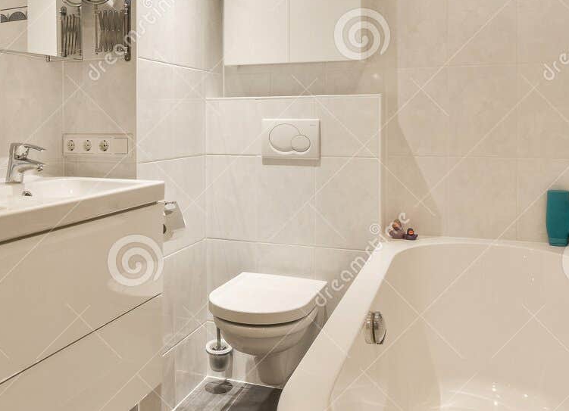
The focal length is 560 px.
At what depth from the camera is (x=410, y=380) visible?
1890 millimetres

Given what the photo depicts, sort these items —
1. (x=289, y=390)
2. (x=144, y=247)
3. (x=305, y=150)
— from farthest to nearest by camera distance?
(x=305, y=150) → (x=144, y=247) → (x=289, y=390)

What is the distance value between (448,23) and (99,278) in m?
1.76

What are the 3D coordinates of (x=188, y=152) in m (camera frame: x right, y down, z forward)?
(-0.41, -0.23, 2.34)

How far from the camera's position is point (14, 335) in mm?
1226

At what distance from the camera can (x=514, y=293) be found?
7.09 ft

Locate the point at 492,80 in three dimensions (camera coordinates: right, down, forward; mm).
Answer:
(849, -522, 2345)

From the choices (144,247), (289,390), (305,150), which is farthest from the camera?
(305,150)

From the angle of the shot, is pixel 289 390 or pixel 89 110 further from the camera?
pixel 89 110

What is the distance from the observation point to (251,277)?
7.73 ft

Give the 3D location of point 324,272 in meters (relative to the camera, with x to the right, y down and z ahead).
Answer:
(0.16, 0.28, 2.45)

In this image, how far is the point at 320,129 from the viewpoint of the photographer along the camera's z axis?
93.8 inches

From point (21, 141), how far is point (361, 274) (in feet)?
4.01

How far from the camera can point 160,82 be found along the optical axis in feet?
6.80

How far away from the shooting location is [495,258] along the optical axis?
220cm

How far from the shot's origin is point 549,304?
206 centimetres

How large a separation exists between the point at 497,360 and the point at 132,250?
135cm

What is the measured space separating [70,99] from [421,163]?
1462 millimetres

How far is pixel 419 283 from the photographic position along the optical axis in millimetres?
2215

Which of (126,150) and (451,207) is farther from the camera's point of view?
(451,207)

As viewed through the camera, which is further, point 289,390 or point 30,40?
point 30,40

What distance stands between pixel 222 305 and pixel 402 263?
0.68 m

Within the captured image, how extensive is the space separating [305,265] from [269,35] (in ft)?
3.32
